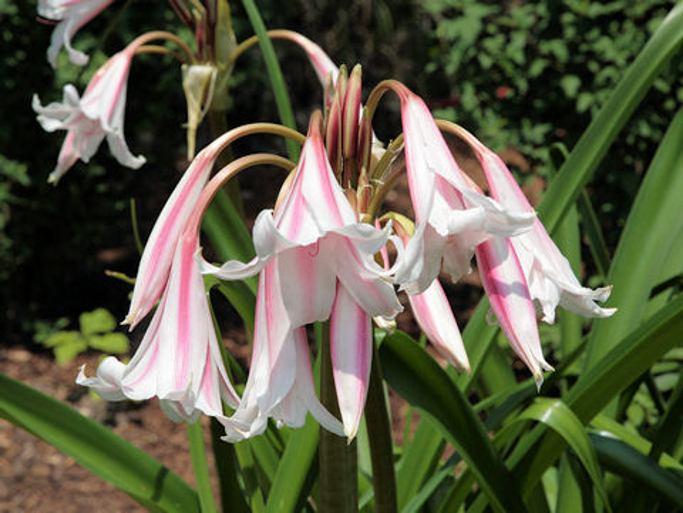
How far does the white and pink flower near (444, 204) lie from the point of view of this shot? ~63.2 cm.
